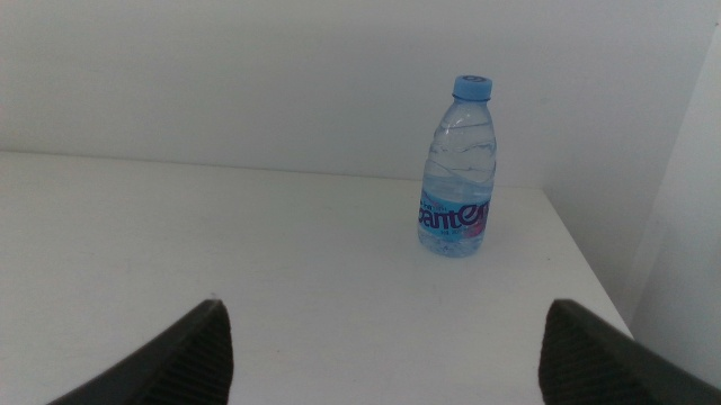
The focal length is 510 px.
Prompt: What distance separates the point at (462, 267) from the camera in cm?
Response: Approx. 48.3cm.

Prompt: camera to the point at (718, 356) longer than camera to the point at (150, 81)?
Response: No.

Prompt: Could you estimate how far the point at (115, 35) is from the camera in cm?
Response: Approx. 59.1cm.

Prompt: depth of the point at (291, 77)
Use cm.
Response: Approx. 60.4cm.

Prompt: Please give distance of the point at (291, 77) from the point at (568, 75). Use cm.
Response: Approx. 32.0cm.

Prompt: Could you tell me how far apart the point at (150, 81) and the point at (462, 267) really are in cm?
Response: Approx. 42.6cm.

